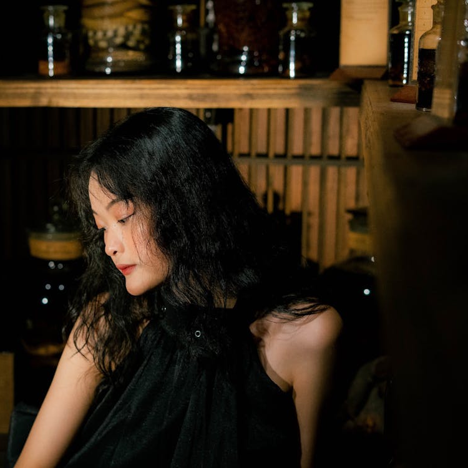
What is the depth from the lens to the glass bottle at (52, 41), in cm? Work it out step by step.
Edge pixels: (55, 4), (53, 77)
Physical size across the line of sight ~ 20.4 cm
Size in the image = sqrt((55 - 53)**2 + (77 - 4)**2) = 73 px
Focal length ~ 720 px
Distance from the camera = focal length * physical size / size in the image = 720 * 20.4 / 73 = 201.2 cm
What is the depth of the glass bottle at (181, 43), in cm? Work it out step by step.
Edge pixels: (184, 3), (184, 74)
Physical size across the line of sight ~ 20.0 cm
Size in the image = 74 - 3 = 71 px
Distance from the camera = focal length * physical size / size in the image = 720 * 20.0 / 71 = 202.8 cm
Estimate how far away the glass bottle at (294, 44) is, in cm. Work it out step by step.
Edge pixels: (296, 1), (296, 77)
Physical size across the line of sight ~ 20.1 cm
Size in the image = 77 - 1 = 76 px
Distance from the camera = focal length * physical size / size in the image = 720 * 20.1 / 76 = 190.4 cm
